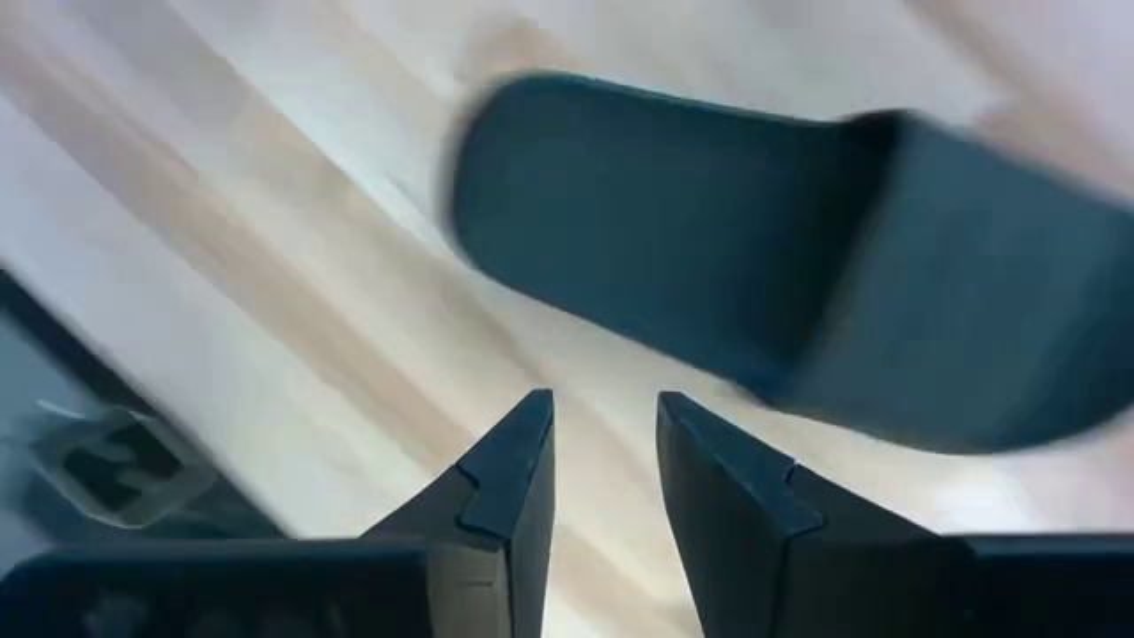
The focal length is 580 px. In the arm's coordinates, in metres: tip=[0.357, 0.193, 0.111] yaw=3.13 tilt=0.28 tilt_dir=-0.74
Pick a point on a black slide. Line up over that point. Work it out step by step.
Black slide: at (911, 293)
Going straight down, the gripper lands at: (657, 319)
Offset right in the picture ≈ 0.083 m
Offset up in the picture ≈ 0.013 m
Picture right, in the arm's axes = (cos(yaw), sin(yaw)) = (cos(3.13), sin(3.13)) = (-1.000, 0.012)
Picture up, in the arm's axes = (-sin(yaw), cos(yaw)) = (-0.012, -1.000)
Move = offset right × picture right + offset up × picture up = 0.083 × (-1.000, 0.012) + 0.013 × (-0.012, -1.000) = (-0.083, -0.012) m
Target = tip + move = (0.357, 0.193) + (-0.083, -0.012) = (0.274, 0.181) m
Length of the move = √((-0.083)² + (-0.012)²) = 0.084 m
Lined up before the move (within 0.02 m)? 0.084 ≥ 0.02, so no
